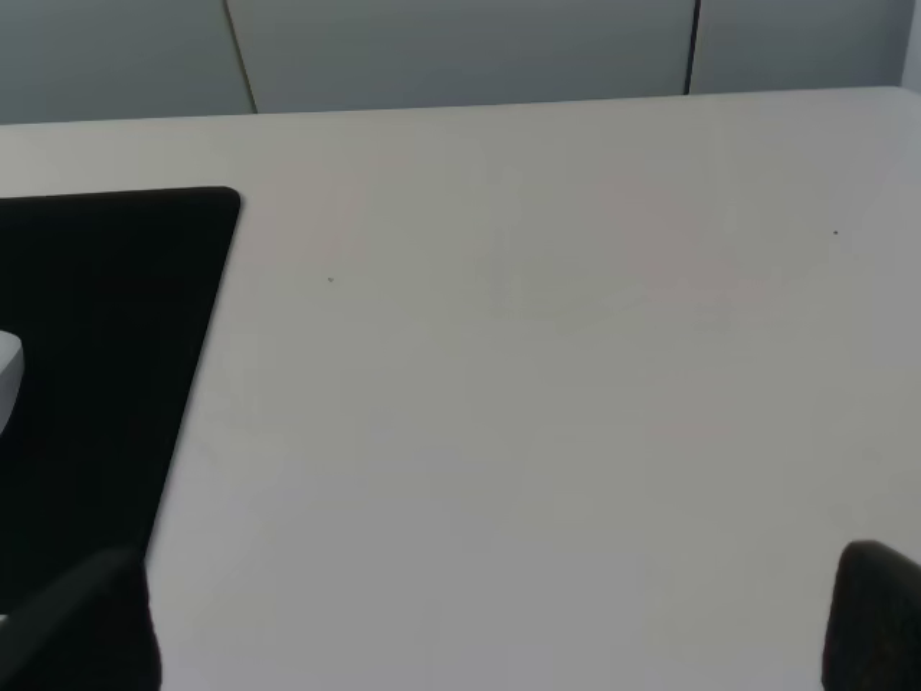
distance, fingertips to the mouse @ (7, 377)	0.423m.
